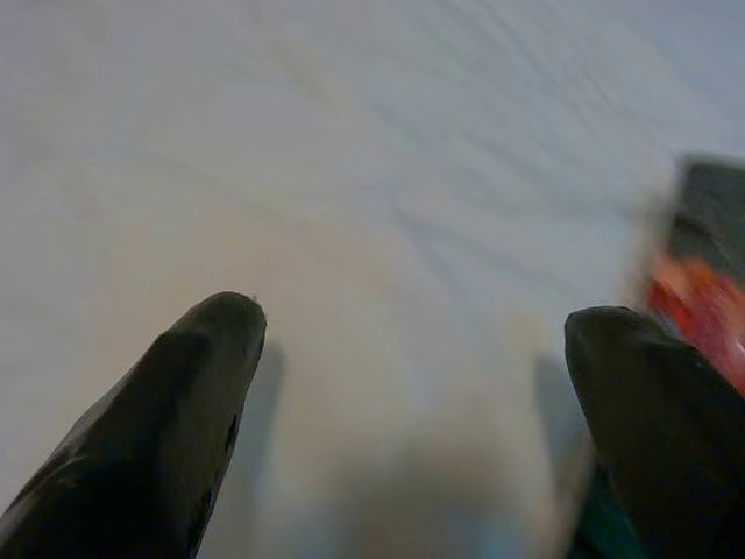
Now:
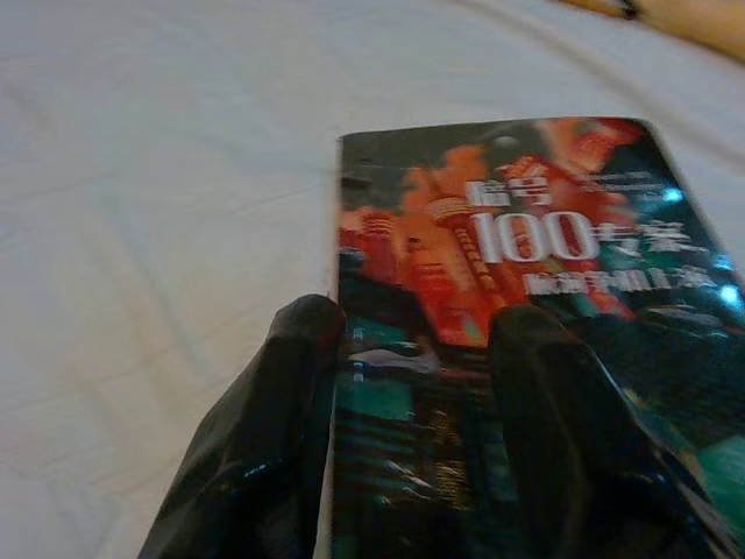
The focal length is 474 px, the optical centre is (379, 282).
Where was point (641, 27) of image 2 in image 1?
out of view
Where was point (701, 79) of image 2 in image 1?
out of view
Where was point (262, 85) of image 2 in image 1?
[615, 94]
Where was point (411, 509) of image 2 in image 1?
moved
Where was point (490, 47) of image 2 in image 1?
out of view
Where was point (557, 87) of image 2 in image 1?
out of view
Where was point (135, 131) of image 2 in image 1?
[460, 126]
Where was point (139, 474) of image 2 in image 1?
out of view
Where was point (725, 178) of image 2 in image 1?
out of view
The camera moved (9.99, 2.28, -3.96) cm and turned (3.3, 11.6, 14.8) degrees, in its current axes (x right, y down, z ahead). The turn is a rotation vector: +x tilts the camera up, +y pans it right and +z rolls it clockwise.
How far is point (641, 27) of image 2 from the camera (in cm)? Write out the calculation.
Same point in image 1: out of view, so can't triangulate
Depth by eye ≈ 29.2 cm
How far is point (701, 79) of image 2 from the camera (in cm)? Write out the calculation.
Same point in image 1: out of view, so can't triangulate
Depth by eye ≈ 25.8 cm
